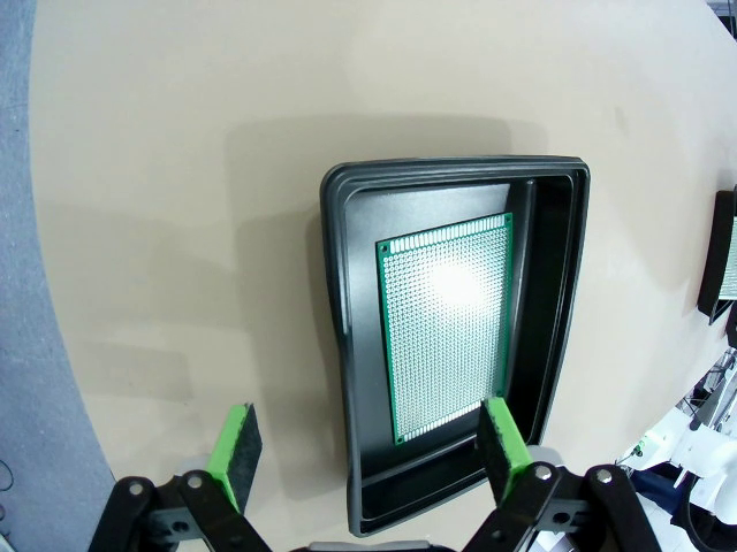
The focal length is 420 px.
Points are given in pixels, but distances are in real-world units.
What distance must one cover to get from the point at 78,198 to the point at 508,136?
19.3cm

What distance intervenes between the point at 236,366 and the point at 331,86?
11.9 centimetres

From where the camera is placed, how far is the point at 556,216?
19.9cm

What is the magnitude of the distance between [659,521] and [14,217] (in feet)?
12.547

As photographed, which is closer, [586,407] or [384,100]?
[384,100]

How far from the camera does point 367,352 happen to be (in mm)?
193

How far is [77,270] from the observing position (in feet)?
0.408

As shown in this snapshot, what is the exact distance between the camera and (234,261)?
15.2cm

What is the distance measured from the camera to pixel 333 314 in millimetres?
147

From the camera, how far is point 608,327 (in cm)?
30.6

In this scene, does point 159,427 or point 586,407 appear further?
point 586,407

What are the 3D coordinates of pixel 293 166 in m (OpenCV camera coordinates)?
(-0.028, -0.044, 0.151)

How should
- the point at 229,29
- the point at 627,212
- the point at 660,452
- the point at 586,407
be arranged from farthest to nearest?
the point at 660,452 → the point at 586,407 → the point at 627,212 → the point at 229,29

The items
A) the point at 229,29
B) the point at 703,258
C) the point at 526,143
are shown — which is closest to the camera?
the point at 229,29

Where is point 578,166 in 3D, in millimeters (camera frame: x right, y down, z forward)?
(100, -55, 176)

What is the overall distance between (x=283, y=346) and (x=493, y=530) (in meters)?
0.120

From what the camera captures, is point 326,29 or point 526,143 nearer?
point 326,29

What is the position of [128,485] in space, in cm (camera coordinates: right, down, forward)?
(-6.5, 5.6, 9.0)

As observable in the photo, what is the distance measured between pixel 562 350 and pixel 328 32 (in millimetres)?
200

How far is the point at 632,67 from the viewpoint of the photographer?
0.755 ft

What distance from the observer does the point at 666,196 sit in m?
0.300

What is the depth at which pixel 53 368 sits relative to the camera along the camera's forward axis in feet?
2.722

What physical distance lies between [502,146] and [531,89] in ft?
0.128
